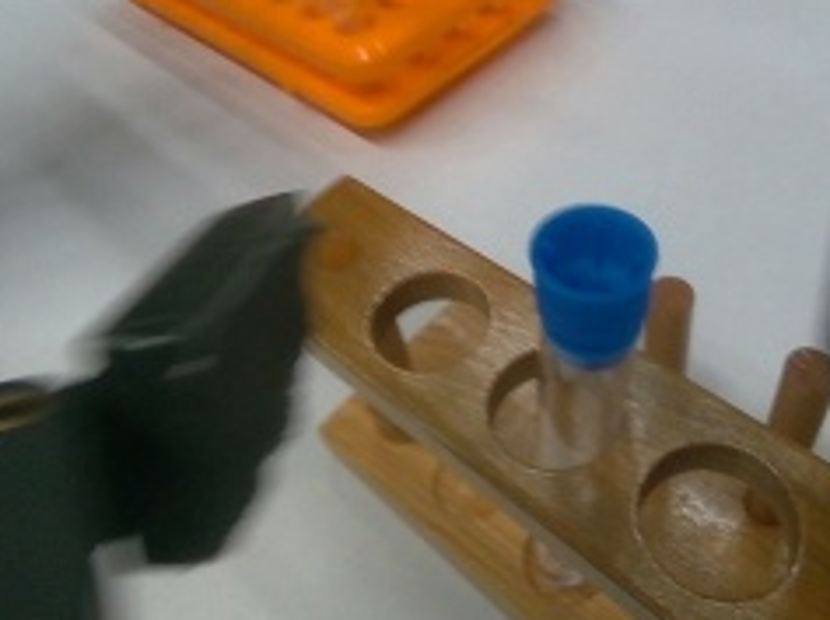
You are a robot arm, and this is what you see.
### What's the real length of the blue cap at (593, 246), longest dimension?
Approx. 2.2cm.

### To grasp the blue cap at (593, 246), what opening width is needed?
Approx. 1.4cm.

